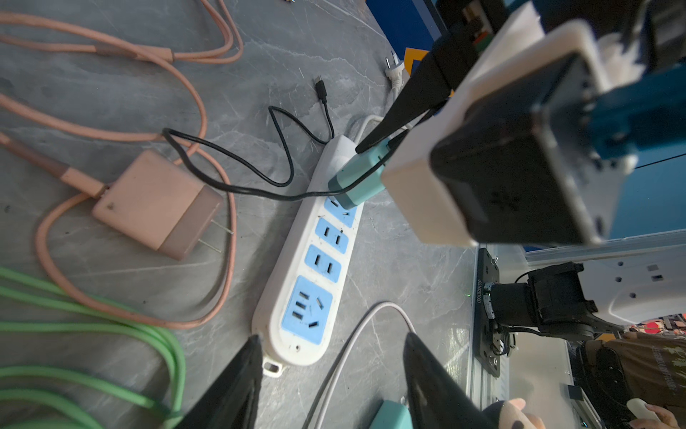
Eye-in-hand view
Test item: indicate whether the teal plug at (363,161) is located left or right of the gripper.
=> Hmm, right.
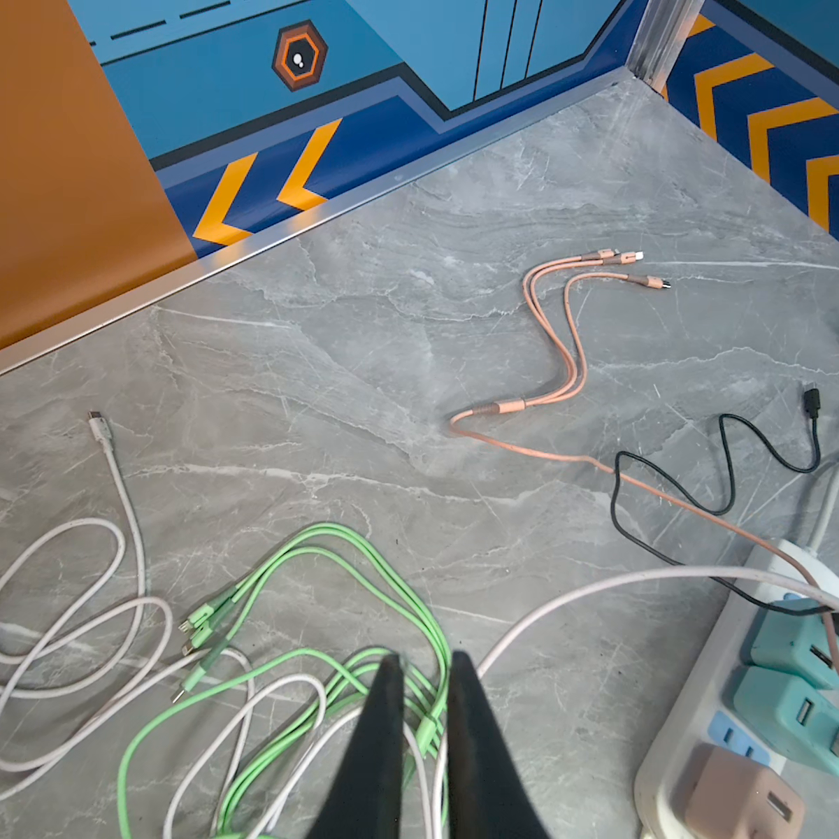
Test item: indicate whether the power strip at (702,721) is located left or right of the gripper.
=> Hmm, right.
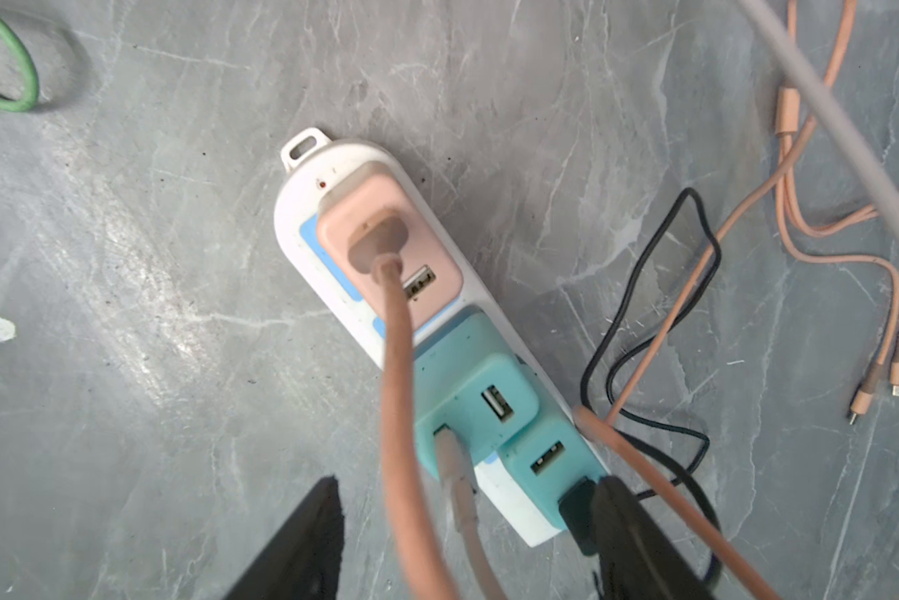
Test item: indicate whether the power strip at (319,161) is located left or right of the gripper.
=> Hmm, left.
